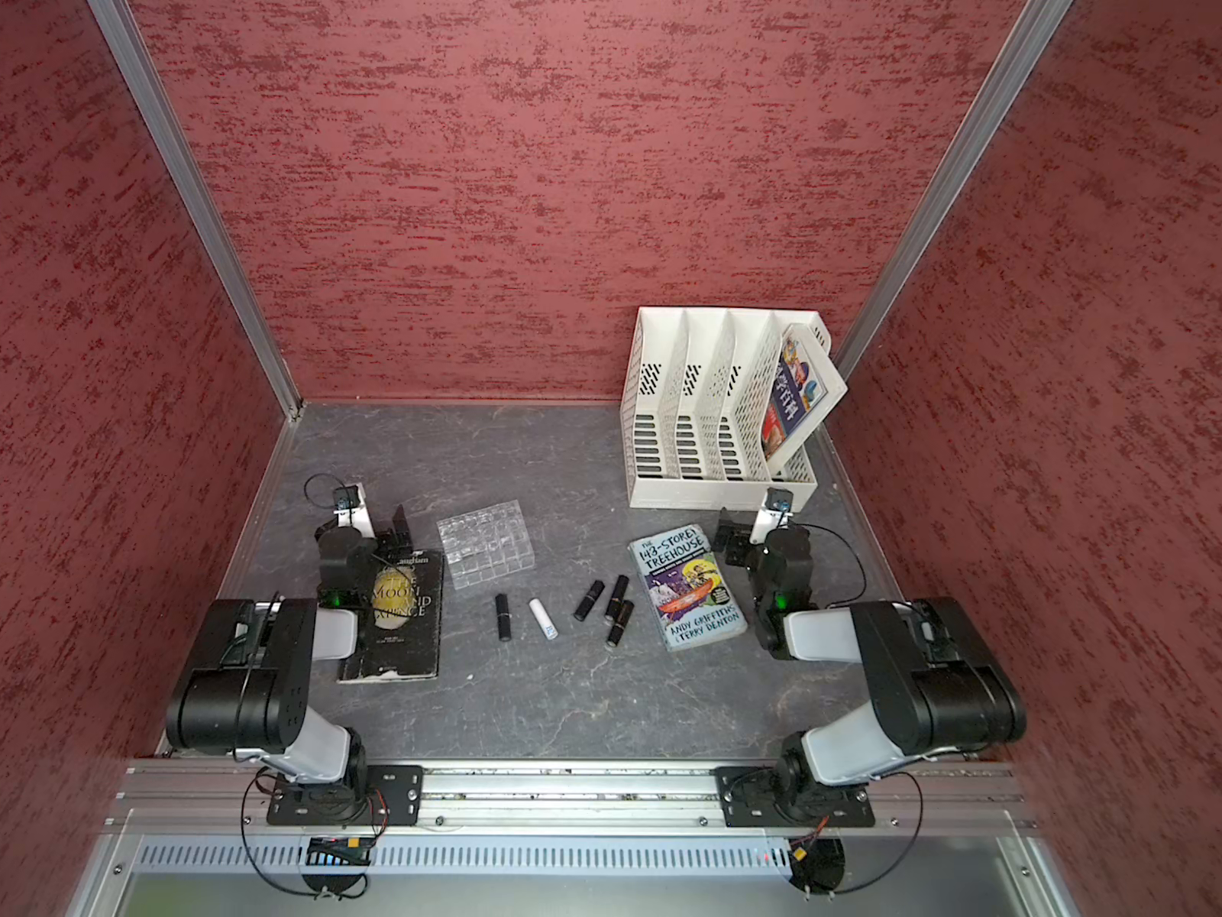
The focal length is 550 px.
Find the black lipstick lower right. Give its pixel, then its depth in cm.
(614, 634), 89.1 cm
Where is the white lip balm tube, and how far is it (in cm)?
(547, 625), 90.0 cm
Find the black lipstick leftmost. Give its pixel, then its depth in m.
(503, 618), 0.910 m
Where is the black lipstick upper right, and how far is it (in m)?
(610, 614), 0.919 m
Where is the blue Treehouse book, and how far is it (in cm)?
(693, 604), 91.2 cm
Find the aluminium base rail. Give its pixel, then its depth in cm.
(916, 798), 69.4 cm
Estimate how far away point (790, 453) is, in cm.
103.9
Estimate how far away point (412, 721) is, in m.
0.820
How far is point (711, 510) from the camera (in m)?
1.058
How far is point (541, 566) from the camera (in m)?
0.988
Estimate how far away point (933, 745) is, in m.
0.456
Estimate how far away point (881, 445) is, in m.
1.073
